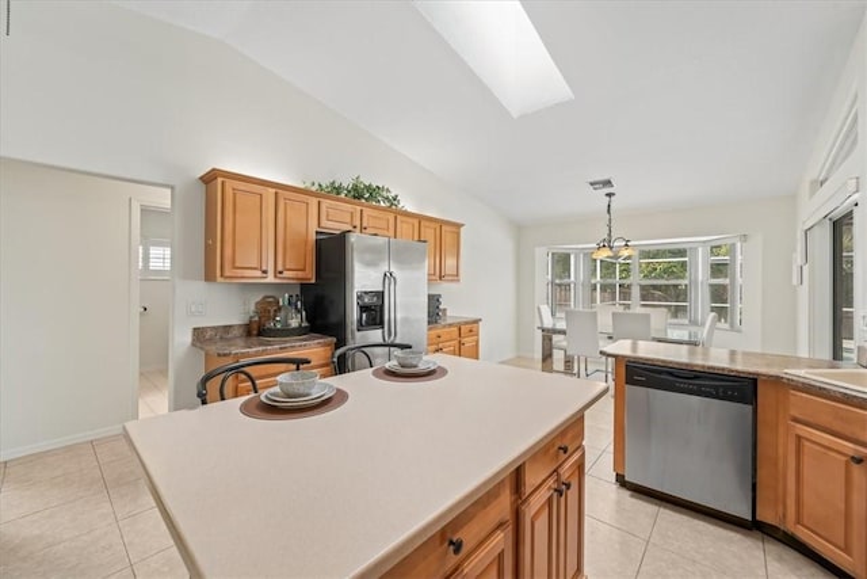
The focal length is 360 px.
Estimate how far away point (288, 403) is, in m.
1.204
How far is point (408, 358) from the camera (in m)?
1.631
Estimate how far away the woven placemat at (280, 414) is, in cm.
117.4
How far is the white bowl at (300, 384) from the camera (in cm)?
122.1
